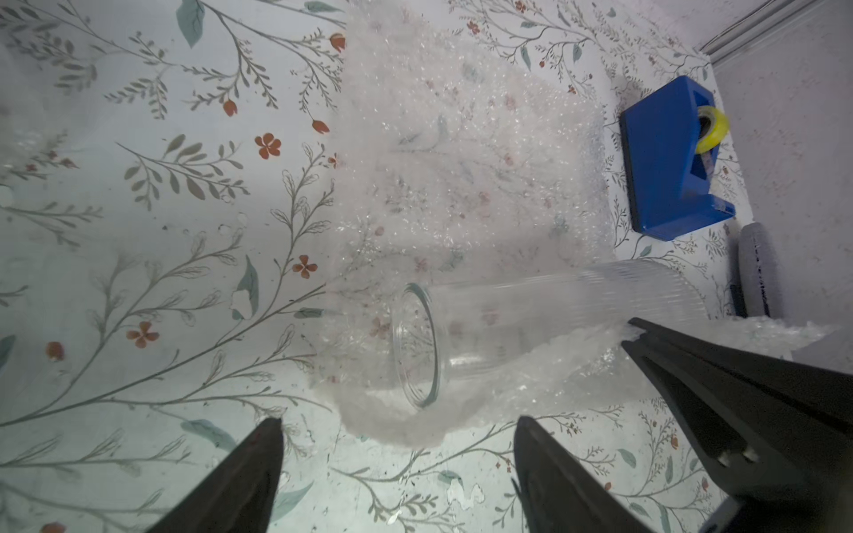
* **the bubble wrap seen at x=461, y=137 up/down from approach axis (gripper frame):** 63 mm up
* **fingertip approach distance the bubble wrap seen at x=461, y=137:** 215 mm
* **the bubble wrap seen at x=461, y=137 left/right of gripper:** right
